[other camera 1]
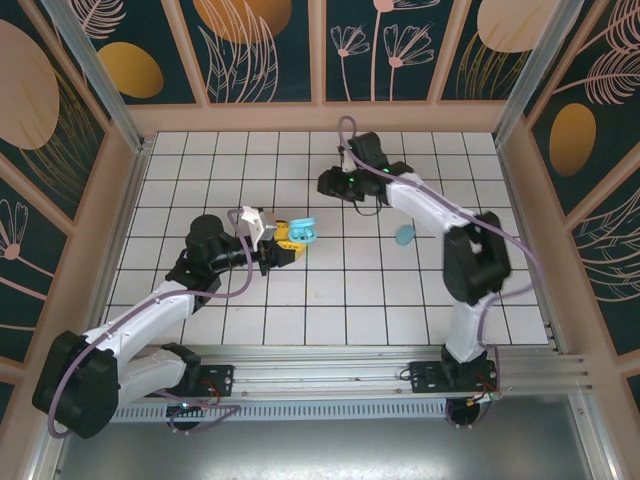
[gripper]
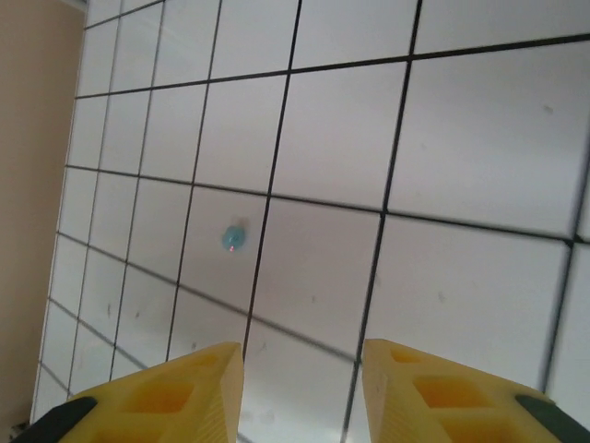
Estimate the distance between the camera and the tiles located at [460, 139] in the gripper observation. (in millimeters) ~210 millimeters
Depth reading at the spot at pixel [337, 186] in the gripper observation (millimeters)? ~257 millimeters
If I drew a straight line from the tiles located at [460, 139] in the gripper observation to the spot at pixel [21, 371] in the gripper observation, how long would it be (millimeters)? ~721 millimeters
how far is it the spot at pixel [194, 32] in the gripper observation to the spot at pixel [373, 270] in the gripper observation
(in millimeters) ~304 millimeters
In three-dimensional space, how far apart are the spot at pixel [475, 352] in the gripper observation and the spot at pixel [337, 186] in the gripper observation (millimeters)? ~132 millimeters
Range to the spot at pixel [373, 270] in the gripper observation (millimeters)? ~237 millimeters
